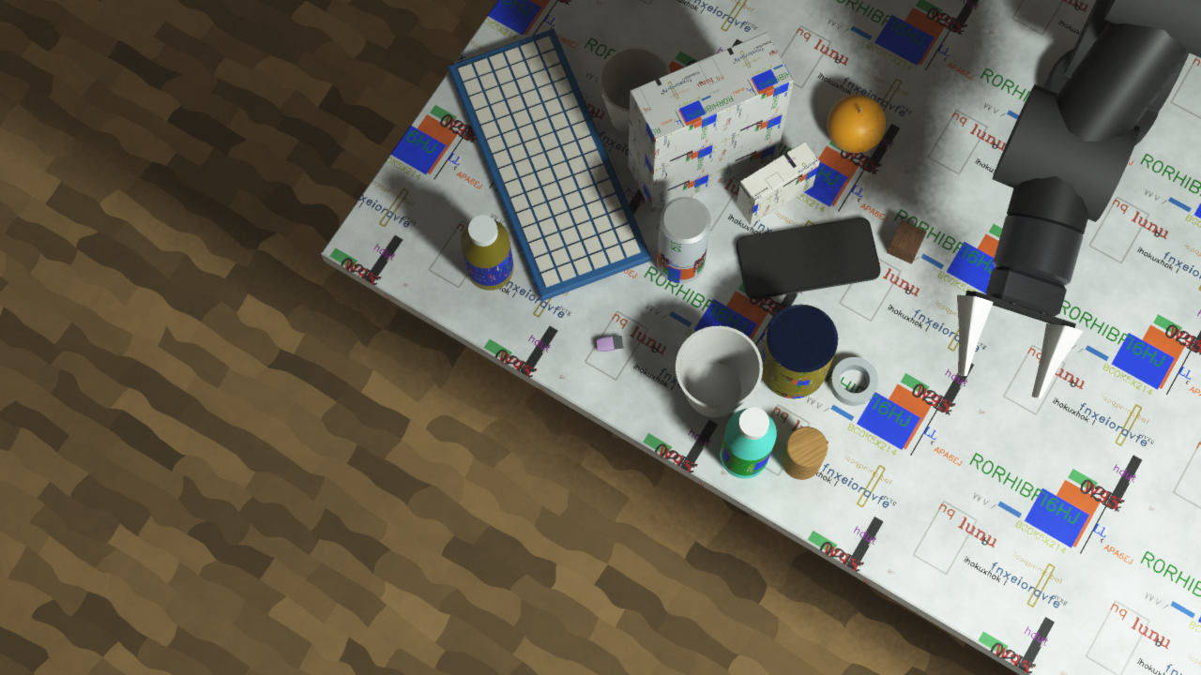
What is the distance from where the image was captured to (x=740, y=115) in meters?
1.877

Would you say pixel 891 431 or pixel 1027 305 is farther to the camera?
pixel 891 431

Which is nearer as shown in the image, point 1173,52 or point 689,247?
point 1173,52

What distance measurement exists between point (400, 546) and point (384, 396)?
0.243m

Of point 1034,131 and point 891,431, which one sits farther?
point 891,431

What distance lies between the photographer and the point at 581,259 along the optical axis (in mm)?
1994

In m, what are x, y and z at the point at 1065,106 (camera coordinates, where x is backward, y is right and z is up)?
(-1.685, 0.432, 0.215)

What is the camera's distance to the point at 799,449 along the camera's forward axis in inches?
74.01

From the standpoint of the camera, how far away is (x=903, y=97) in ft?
6.783

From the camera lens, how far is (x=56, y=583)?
9.168 ft

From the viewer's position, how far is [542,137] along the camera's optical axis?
6.683 ft

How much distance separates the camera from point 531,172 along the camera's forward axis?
2.028 metres

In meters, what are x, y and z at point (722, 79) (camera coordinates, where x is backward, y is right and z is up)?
(-1.854, 0.124, 0.264)

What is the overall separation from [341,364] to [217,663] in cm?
50.3

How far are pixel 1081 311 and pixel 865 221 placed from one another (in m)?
0.255

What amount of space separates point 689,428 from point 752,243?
22.2cm

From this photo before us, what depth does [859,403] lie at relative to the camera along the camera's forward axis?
1.953m
